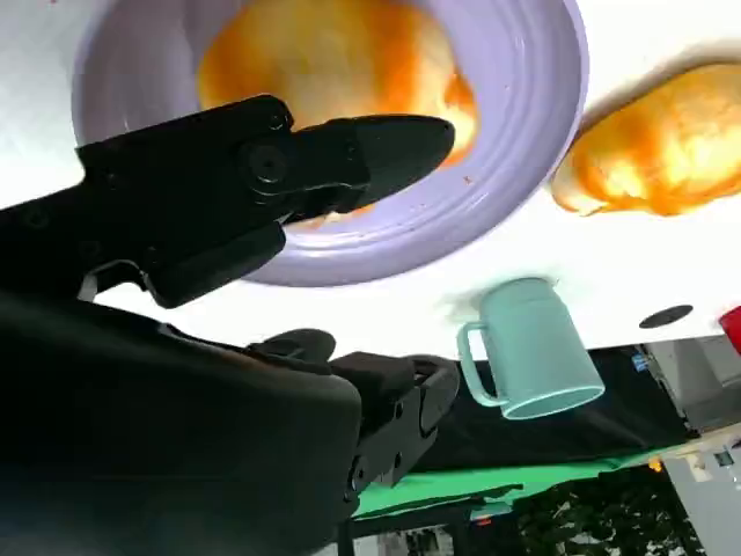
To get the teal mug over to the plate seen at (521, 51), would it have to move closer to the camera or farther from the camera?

Closer.

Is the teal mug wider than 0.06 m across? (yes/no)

Yes.

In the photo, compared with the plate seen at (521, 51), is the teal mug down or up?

Down.

